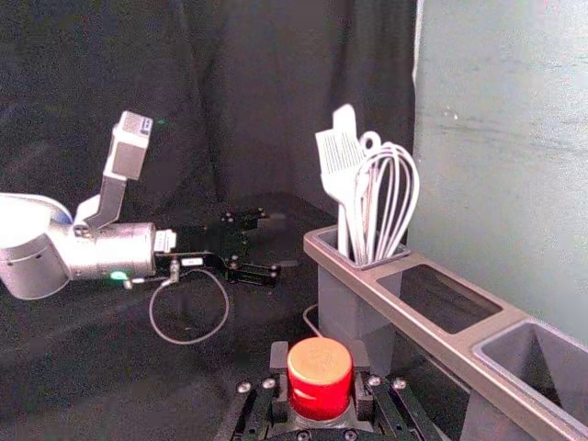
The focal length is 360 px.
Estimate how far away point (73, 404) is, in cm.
34.3
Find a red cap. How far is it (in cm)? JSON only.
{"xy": [319, 362], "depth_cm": 14.1}
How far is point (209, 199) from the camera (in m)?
0.841
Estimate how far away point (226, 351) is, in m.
0.402
